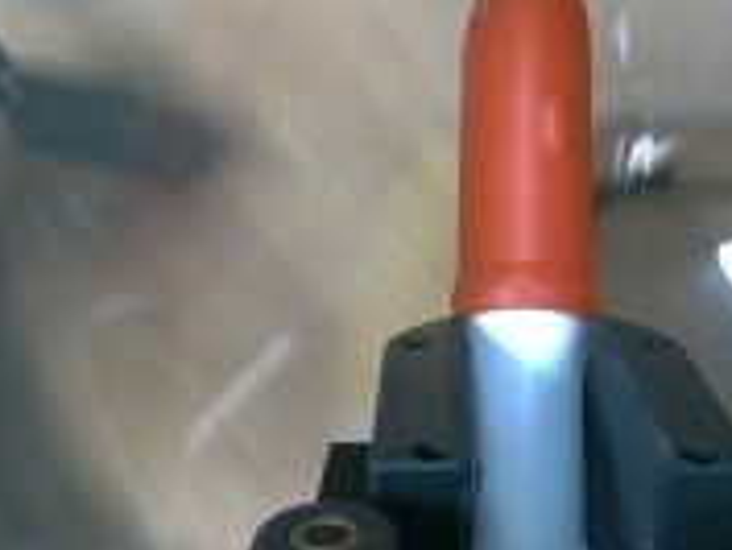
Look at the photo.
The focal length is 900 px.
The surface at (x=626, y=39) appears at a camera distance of 17.7 centimeters.
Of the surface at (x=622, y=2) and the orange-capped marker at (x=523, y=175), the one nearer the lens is the orange-capped marker at (x=523, y=175).
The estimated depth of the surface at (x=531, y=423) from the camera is 9.4 centimeters.
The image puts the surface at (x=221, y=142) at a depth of 20.4 centimeters.
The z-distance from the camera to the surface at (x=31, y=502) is 20.4 centimeters.
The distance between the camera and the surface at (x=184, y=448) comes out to 19.4 centimeters.
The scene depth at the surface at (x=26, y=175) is 22.0 centimeters.
